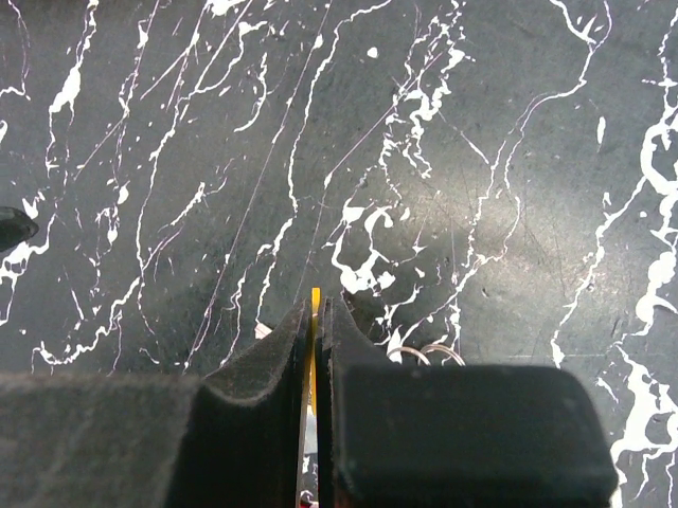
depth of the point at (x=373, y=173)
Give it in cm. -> About 18.9 centimeters from the camera.
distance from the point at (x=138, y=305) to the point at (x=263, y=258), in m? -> Looks like 0.075 meters.
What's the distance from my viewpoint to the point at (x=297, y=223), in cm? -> I'd say 19.8 centimeters.
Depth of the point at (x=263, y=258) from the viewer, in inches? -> Roughly 7.9 inches.
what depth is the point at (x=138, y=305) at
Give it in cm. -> It's roughly 21.8 centimeters from the lens.
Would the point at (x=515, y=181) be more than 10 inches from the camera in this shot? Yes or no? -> No
